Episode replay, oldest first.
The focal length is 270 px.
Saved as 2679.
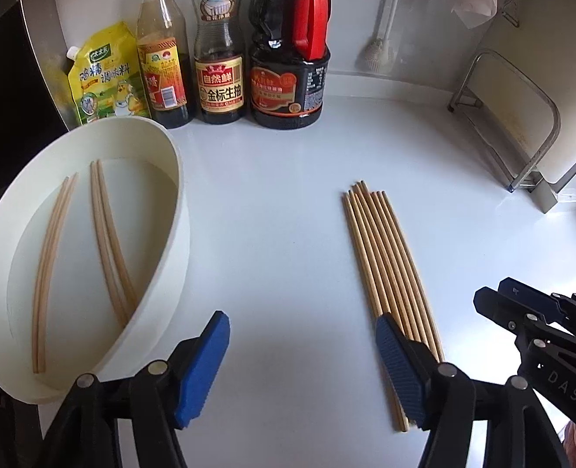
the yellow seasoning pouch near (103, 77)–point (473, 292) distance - 55 cm
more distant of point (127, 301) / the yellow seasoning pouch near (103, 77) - the yellow seasoning pouch near (103, 77)
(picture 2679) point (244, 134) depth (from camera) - 33 cm
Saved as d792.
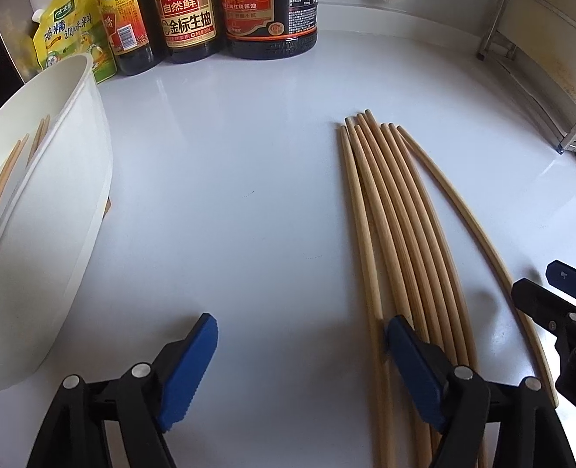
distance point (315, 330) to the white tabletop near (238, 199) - 8 cm
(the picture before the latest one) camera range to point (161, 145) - 22 cm
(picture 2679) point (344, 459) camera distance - 15 cm
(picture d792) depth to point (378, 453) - 9 cm
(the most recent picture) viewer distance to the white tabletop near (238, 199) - 15 cm
